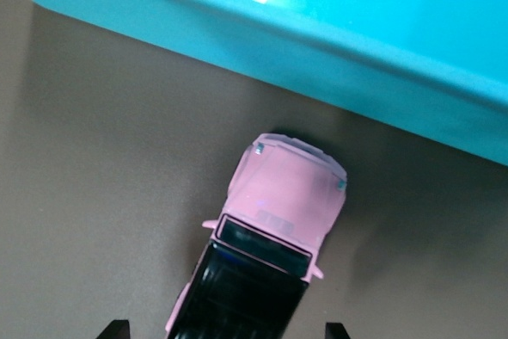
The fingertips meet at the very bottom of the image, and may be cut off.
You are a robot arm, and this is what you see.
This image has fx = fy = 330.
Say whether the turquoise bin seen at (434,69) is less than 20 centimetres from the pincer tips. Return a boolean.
True
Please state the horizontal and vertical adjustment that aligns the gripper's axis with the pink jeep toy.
1.2 centimetres right, then 3.9 centimetres up
